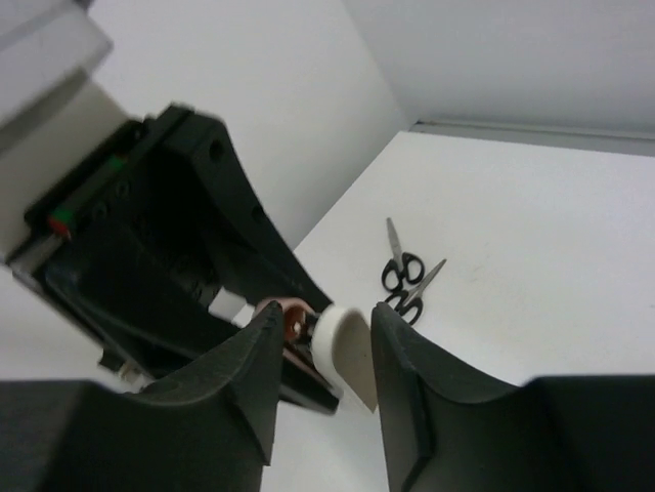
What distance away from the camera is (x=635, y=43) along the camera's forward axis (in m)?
0.46

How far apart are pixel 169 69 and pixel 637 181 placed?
2.199 ft

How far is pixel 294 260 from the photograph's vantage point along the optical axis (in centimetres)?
17.4

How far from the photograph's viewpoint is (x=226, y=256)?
0.581ft

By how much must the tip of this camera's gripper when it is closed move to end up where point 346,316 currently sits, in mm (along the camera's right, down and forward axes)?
(7, 2, 3)

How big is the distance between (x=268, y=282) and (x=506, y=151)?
541 millimetres

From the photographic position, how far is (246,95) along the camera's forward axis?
714 millimetres

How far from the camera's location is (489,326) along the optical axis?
1.470 ft

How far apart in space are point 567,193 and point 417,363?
0.50 meters

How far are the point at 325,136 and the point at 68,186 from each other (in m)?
0.74

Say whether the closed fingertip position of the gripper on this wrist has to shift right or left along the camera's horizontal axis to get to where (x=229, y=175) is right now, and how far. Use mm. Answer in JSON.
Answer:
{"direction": "left", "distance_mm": 36}

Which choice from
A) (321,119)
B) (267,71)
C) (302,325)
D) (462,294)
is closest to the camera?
(302,325)

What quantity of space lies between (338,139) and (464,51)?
0.30 metres

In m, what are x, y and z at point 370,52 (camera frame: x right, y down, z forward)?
(0.078, -0.397, 0.811)

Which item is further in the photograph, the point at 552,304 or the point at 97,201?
the point at 552,304

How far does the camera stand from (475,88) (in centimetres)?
68.4

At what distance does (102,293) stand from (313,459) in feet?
1.40

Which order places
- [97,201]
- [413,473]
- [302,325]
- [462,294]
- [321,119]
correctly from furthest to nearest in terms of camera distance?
[321,119] → [462,294] → [302,325] → [97,201] → [413,473]

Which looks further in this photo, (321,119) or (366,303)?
(321,119)

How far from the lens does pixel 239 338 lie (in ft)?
0.35

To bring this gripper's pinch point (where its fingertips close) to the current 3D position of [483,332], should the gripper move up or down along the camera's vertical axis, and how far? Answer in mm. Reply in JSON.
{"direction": "down", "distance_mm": 70}

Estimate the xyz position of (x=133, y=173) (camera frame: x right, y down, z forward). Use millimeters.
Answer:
(-64, -24, 128)

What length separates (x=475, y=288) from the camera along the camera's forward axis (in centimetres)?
48.8

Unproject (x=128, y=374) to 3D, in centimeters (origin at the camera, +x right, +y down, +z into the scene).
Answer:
(-8.8, 5.4, 17.2)

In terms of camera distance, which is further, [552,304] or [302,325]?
[552,304]

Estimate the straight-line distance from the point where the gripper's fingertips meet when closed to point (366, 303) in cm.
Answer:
43.0

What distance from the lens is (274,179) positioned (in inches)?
31.19
